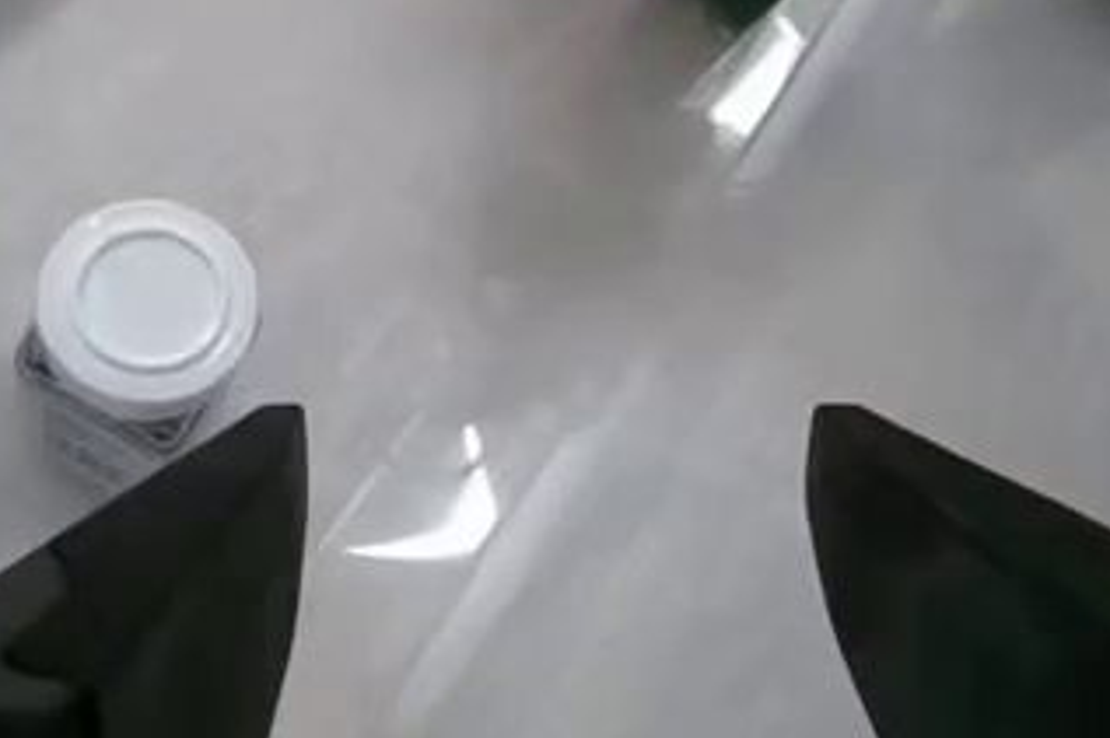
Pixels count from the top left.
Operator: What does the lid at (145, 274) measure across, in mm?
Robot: 43
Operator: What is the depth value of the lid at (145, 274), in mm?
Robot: 235
